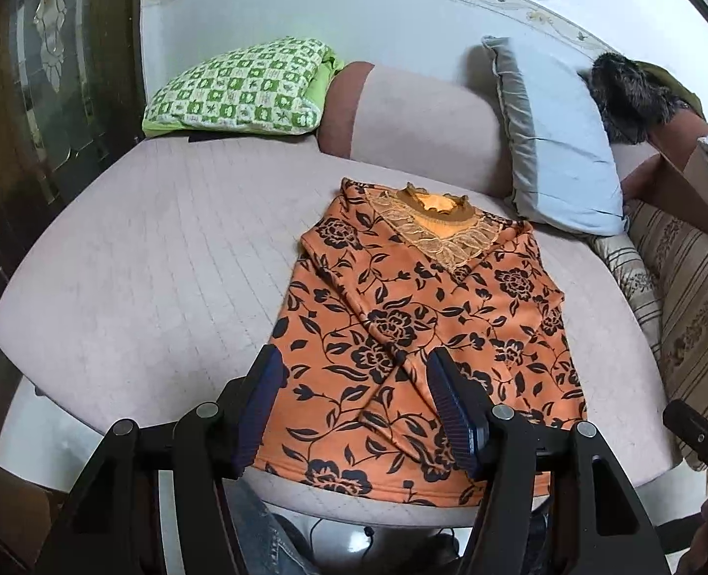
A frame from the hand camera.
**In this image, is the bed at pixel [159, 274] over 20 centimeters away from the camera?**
yep

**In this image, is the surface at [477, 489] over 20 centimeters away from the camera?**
yep

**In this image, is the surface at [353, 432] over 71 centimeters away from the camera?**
nope

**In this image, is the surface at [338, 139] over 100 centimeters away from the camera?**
nope

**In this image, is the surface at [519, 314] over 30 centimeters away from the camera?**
yep

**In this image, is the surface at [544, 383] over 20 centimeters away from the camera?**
yep

